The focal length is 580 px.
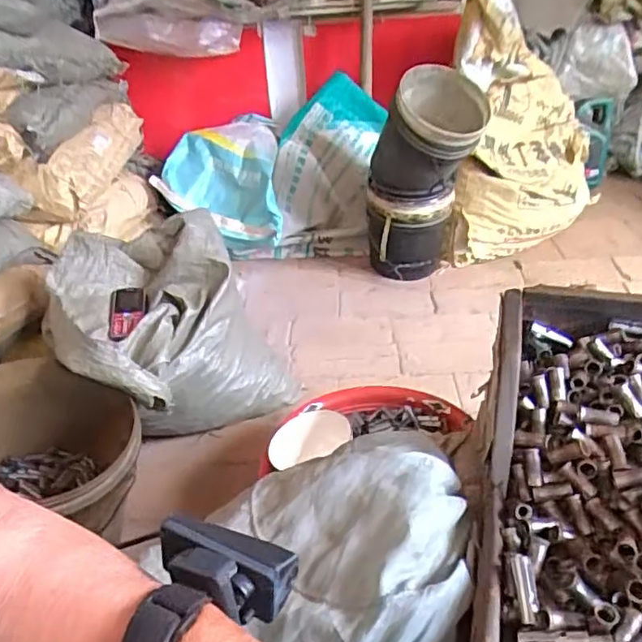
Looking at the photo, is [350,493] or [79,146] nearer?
[350,493]

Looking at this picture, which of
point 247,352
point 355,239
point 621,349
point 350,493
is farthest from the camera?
point 355,239

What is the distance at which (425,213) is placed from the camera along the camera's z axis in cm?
144.6

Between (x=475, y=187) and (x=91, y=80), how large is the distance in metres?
0.985

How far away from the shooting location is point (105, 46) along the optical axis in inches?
55.74

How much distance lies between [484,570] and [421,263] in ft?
4.070

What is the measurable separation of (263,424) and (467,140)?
73.5 cm

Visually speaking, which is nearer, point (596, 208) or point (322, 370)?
point (322, 370)

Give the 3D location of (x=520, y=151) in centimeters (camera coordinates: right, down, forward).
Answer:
(57.6, -49.0, 168.2)

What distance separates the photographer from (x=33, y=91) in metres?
1.138

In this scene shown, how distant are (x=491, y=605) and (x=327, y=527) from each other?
11.5 cm

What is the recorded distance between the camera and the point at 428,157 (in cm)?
128.6

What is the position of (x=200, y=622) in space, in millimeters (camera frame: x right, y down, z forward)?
(-53, 133, 259)

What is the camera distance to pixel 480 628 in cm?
32.7

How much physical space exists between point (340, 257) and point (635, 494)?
1345 mm

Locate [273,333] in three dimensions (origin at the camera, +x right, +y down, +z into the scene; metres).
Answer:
(-0.110, 0.030, 1.359)

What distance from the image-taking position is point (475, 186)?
1.561 meters

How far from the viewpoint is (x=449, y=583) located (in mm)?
350

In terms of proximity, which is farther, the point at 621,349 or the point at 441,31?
the point at 441,31

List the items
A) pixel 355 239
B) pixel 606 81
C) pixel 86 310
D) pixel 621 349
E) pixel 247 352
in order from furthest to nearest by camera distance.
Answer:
pixel 606 81 > pixel 355 239 > pixel 247 352 > pixel 86 310 > pixel 621 349

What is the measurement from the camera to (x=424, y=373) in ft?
4.087

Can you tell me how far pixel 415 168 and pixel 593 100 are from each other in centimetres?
103.0

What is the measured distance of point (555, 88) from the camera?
1.739m
